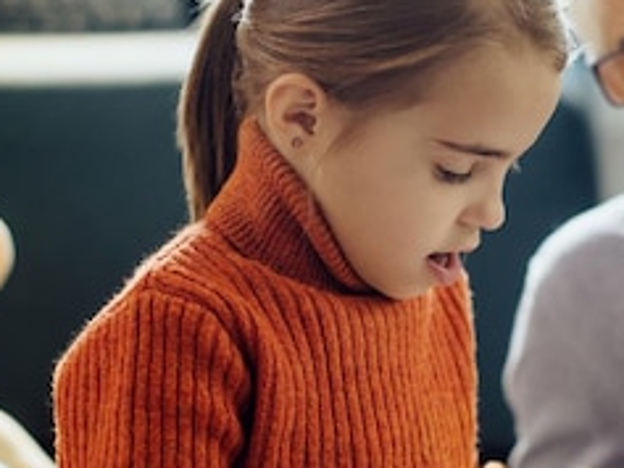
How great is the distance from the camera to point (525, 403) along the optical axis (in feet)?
6.05

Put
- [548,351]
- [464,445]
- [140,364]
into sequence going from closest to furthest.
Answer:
[140,364]
[464,445]
[548,351]

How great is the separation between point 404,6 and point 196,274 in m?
0.20

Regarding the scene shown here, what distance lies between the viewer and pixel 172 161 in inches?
92.1

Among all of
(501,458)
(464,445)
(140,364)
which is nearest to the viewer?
(140,364)

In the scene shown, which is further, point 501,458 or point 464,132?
point 501,458

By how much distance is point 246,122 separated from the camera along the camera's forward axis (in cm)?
116

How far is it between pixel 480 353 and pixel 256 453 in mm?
1245

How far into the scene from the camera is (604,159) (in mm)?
2317

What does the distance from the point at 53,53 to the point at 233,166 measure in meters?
1.41

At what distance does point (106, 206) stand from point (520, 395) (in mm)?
718

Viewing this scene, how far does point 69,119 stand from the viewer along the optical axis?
236 cm

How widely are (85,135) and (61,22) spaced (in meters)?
0.51

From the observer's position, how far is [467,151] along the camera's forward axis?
109 cm

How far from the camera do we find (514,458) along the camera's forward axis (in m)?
1.87

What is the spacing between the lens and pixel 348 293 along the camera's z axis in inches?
45.3

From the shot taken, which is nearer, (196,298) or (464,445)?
(196,298)

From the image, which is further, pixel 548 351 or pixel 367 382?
pixel 548 351

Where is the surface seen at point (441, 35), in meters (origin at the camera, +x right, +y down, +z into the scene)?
(0.08, -0.12, 1.08)

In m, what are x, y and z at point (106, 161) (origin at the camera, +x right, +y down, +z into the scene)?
(-0.26, -0.09, 2.35)

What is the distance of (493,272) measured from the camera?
2282 millimetres

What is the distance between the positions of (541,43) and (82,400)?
1.15 ft

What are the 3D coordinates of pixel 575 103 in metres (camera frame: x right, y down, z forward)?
(0.34, -0.17, 2.30)
